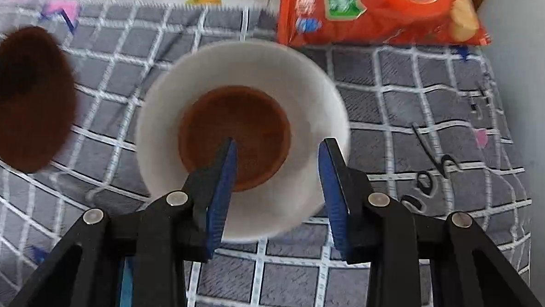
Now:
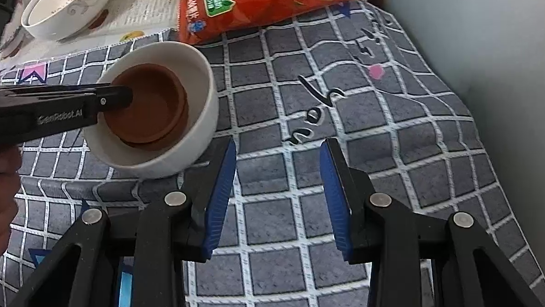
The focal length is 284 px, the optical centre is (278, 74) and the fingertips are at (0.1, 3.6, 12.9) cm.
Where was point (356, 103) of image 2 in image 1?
[469, 181]
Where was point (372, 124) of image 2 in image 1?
[475, 207]
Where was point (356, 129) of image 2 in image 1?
[462, 210]
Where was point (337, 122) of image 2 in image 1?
[450, 200]
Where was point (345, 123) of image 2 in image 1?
[456, 203]
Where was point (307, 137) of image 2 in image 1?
[418, 210]
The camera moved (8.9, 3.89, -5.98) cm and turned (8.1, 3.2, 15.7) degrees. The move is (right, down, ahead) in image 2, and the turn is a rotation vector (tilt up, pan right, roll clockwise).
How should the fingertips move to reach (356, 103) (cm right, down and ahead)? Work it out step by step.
Same point in image 1: (469, 181)
Lens distortion: too large to triangulate
Depth ≈ 22.4 cm
Right of the camera ≈ 6.4 cm
Down from the camera ≈ 2.4 cm
Offset = (right, down, depth) - fingertips = (6.4, 2.4, 22.4) - (0.1, 3.6, 12.9) = (6.3, -1.2, 9.5) cm
Is that point where the fingertips would close? no
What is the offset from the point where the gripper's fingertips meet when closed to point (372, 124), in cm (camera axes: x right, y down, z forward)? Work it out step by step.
Same point in image 1: (475, 207)
Lens distortion: too large to triangulate
Depth ≈ 21.2 cm
Right of the camera ≈ 7.4 cm
Down from the camera ≈ 4.0 cm
Offset = (right, down, depth) - fingertips = (7.4, 4.0, 21.2) - (0.1, 3.6, 12.9) = (7.3, 0.4, 8.3) cm
Is that point where the fingertips would close? no
